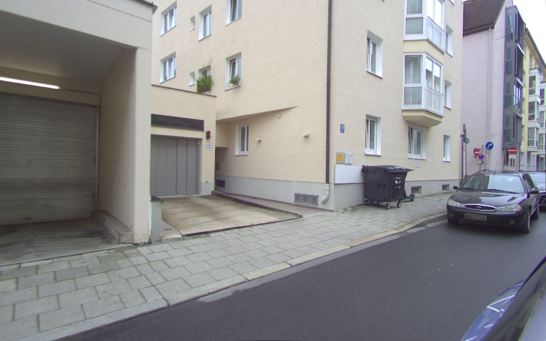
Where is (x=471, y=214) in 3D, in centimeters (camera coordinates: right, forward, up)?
(500, 698, -112)

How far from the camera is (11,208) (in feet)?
24.1

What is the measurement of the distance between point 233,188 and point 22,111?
308 inches

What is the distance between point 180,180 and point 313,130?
5.45 m

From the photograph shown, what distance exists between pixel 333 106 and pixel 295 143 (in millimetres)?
1838

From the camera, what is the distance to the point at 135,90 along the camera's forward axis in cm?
496

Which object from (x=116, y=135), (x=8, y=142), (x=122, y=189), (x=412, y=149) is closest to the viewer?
(x=116, y=135)

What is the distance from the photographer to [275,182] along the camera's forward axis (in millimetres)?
10621

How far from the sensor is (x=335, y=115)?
8.63 meters

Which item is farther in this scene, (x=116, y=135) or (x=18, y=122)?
(x=18, y=122)

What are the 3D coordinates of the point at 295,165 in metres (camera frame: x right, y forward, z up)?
(0.90, 9.77, 0.07)

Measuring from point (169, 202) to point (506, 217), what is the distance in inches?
354

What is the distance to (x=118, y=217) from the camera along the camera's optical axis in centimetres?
611

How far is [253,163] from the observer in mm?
11840

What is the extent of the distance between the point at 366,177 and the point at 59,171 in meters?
9.32

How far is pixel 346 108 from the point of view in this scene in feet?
29.2

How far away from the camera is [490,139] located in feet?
68.8

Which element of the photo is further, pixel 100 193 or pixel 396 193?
pixel 396 193

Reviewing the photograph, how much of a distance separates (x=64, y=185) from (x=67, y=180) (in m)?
0.17

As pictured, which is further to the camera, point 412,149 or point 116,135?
point 412,149

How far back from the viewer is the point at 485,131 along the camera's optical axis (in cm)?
2127

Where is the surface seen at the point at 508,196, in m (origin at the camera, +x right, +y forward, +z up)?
(5.83, 6.88, -0.68)

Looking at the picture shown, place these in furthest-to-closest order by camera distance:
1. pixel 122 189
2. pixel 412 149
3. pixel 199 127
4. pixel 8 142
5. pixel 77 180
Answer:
pixel 412 149 → pixel 199 127 → pixel 122 189 → pixel 77 180 → pixel 8 142
